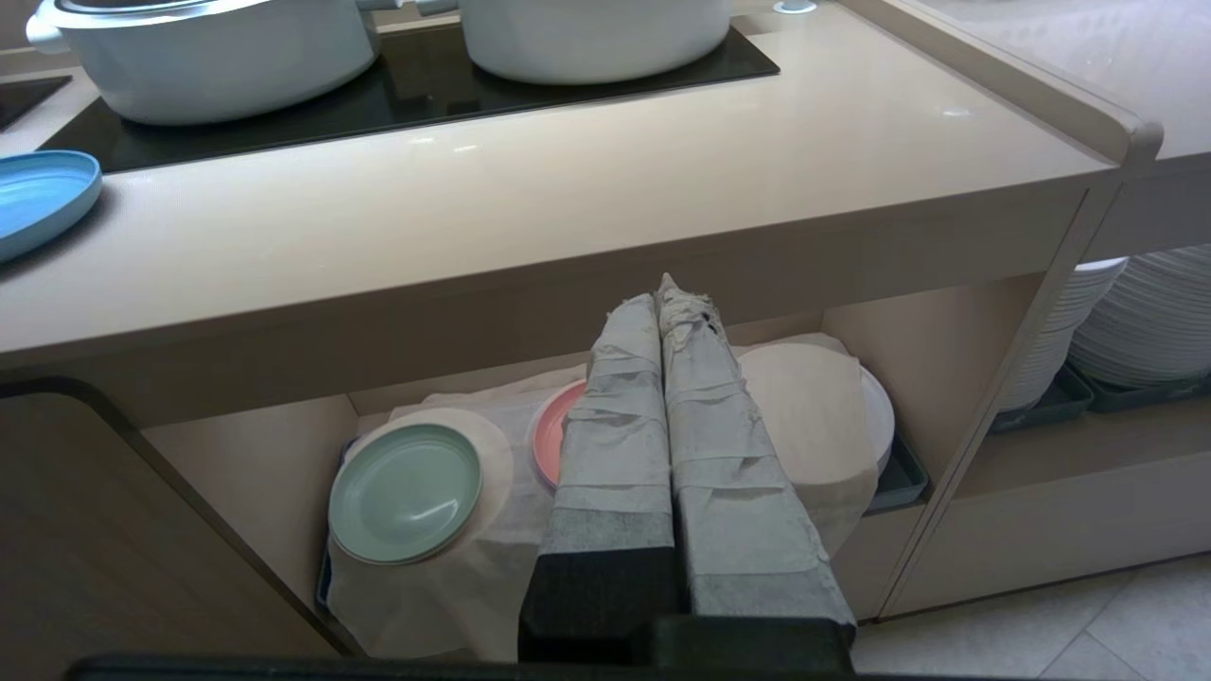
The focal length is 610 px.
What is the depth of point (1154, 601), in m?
1.055
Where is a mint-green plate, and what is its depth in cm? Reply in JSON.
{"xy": [410, 480], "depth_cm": 76.6}
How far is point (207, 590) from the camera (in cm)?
60.2
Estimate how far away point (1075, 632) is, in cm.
103.2
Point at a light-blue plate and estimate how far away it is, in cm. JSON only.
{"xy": [48, 178], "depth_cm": 55.4}
